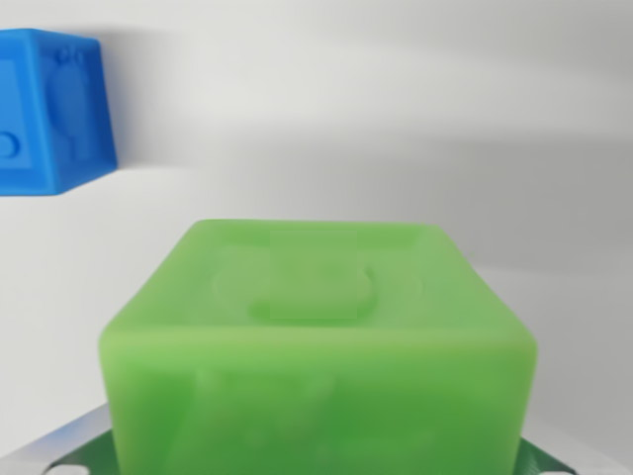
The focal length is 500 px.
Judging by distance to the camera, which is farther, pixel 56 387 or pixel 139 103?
pixel 56 387

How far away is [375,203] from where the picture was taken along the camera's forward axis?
0.738ft

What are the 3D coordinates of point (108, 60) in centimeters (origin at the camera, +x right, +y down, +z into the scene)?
(-9.0, -7.4, 20.9)

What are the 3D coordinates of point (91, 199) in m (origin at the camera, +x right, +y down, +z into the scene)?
(-0.104, -0.018, 0.226)

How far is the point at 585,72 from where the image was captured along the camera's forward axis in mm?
209

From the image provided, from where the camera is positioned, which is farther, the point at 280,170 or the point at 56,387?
the point at 56,387

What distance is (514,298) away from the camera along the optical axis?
237 millimetres

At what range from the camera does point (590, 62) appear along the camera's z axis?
0.681 feet

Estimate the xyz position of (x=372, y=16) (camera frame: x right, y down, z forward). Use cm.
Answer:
(1.9, -9.0, 20.4)

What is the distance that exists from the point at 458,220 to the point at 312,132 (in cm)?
7.7

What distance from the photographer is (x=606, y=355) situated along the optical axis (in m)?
0.245

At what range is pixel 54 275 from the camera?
9.29 inches

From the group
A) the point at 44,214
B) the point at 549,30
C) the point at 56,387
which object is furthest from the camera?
the point at 56,387

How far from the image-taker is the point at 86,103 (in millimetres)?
196

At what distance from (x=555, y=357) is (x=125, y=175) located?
8.62 inches

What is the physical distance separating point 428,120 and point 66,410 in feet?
0.743

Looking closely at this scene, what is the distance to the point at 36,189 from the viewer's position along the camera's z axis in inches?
6.87

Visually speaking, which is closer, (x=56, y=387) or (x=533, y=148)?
(x=533, y=148)

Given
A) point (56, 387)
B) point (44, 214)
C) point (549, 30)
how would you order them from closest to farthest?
point (549, 30) < point (44, 214) < point (56, 387)

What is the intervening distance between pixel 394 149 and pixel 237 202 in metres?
0.073

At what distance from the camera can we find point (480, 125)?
0.705ft

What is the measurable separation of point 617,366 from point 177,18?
0.256 m

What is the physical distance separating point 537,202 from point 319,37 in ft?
0.389
